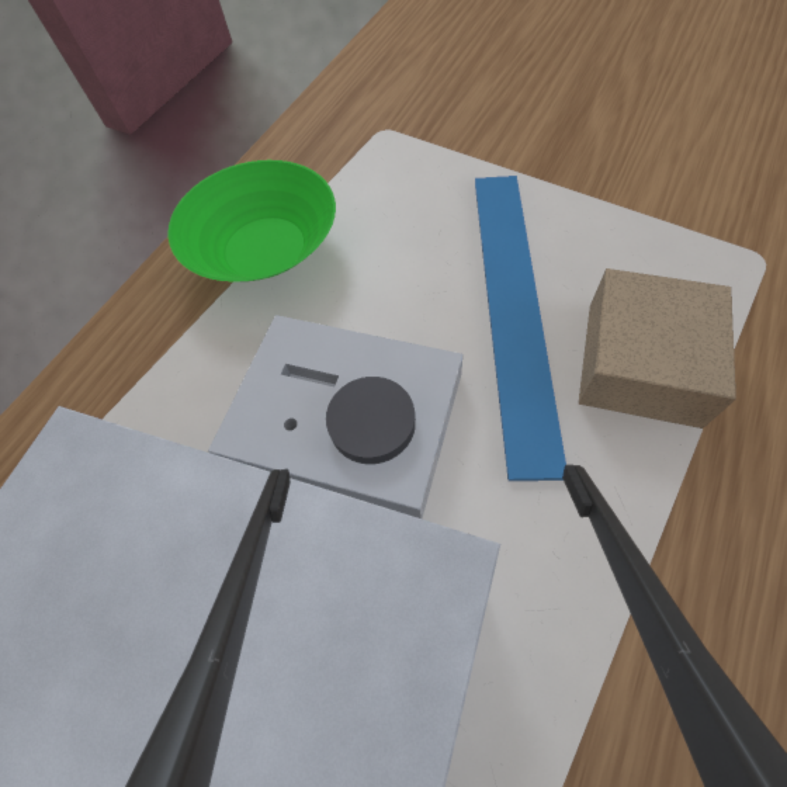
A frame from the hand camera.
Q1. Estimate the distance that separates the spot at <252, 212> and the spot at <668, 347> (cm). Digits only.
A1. 30.9

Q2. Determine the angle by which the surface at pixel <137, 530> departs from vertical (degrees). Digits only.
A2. 90

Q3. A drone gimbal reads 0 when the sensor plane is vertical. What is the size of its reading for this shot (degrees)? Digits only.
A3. 61

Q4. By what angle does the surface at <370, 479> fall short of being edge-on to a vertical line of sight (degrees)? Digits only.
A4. 90

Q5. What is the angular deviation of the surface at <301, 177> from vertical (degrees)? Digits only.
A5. 41

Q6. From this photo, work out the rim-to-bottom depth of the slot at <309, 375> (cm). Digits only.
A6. 1.3

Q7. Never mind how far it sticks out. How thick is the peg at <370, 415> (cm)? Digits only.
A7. 4.9

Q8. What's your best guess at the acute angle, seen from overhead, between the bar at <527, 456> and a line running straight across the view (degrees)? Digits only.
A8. 90

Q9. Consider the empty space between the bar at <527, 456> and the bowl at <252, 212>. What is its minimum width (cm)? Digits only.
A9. 10.8

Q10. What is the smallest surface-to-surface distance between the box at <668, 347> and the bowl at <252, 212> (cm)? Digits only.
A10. 18.0

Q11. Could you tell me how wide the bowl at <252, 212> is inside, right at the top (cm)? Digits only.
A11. 11.6

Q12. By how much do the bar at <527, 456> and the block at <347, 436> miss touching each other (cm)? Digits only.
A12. 2.2

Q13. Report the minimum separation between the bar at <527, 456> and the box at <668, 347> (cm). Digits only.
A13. 1.4

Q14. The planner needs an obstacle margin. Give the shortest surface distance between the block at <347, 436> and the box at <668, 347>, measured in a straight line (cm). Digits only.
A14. 7.3

